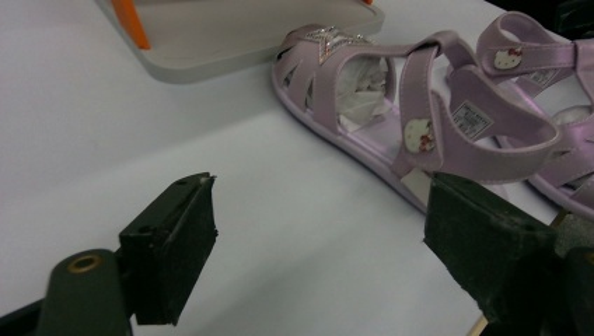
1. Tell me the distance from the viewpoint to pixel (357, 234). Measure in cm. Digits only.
16
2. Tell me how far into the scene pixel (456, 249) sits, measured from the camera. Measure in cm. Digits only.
8
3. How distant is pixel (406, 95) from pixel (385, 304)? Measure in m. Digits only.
0.10
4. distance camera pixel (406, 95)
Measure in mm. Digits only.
144
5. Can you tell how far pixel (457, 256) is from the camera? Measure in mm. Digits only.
80
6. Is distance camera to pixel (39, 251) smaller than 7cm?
Nope
